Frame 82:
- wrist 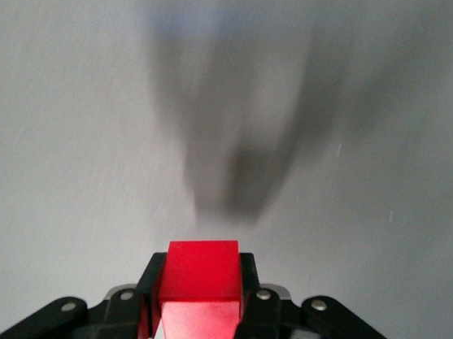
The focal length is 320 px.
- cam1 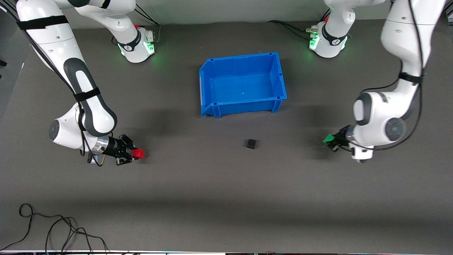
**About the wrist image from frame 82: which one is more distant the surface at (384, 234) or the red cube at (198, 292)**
The surface at (384, 234)

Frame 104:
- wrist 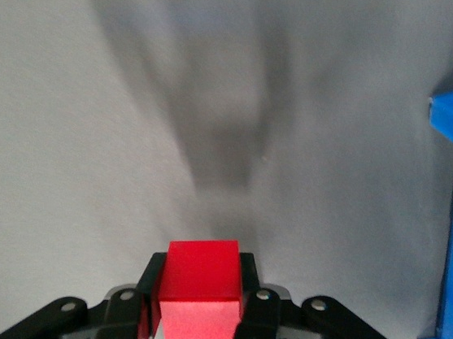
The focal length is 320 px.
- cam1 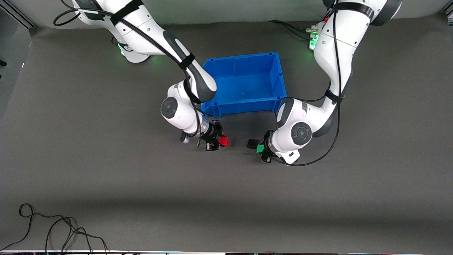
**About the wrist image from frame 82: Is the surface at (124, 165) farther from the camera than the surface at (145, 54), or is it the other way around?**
The surface at (124, 165)

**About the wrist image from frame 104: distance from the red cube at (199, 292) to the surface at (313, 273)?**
147mm

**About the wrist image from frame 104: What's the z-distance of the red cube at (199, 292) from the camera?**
134mm

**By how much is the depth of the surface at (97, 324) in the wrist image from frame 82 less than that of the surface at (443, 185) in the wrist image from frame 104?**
105mm

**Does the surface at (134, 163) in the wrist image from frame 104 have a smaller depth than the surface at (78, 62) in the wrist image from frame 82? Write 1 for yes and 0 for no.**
0

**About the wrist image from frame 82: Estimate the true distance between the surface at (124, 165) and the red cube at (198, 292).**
77mm

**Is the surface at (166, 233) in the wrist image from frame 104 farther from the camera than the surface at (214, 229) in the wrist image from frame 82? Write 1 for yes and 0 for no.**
1

